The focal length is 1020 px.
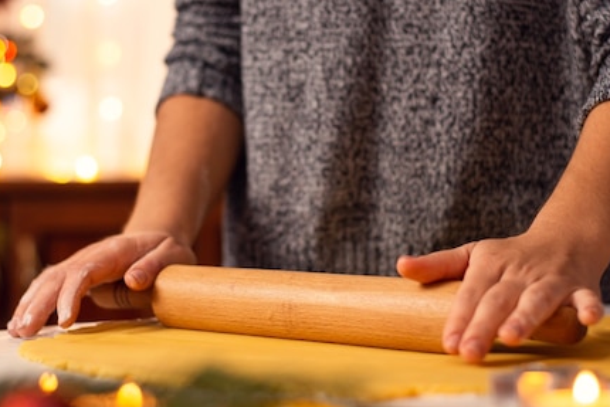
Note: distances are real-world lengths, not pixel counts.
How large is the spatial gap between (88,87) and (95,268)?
238 cm

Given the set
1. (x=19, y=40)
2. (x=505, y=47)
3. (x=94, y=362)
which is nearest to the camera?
(x=94, y=362)

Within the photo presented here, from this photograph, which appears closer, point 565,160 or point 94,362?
point 94,362

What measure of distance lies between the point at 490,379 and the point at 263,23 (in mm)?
632

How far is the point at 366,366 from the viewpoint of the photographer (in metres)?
0.72

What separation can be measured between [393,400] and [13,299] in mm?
1972

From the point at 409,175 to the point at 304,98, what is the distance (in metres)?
0.15

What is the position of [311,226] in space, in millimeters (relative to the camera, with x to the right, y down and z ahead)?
(7, 26, 1155)

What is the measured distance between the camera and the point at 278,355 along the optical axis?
0.76 meters

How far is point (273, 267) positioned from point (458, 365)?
1.65 feet

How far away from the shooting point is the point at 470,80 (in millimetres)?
1087

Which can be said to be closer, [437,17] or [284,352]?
[284,352]

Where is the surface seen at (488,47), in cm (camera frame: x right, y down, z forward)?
(20, -17, 108)

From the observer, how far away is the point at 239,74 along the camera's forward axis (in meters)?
1.26

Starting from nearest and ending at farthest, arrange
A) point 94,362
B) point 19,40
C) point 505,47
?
1. point 94,362
2. point 505,47
3. point 19,40

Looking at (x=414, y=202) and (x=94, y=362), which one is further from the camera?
(x=414, y=202)

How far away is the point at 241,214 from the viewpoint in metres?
1.27

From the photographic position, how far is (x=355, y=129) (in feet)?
3.71

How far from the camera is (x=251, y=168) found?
1213 millimetres

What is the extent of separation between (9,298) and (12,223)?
18cm

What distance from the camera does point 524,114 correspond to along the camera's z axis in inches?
43.5

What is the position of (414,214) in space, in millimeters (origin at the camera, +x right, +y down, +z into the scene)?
(120, 12, 1118)

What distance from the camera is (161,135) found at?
121cm
